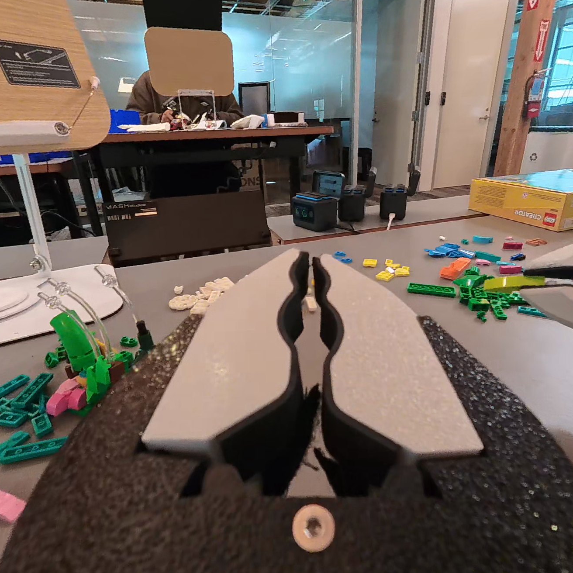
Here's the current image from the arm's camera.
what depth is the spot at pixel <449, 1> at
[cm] 378.0 centimetres
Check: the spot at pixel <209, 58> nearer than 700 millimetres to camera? nope
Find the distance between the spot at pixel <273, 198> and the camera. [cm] 391.7 centimetres
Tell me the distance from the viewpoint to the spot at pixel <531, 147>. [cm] 384.0 centimetres
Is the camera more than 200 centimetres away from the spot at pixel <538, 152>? yep
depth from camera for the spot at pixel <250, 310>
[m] 0.098 metres
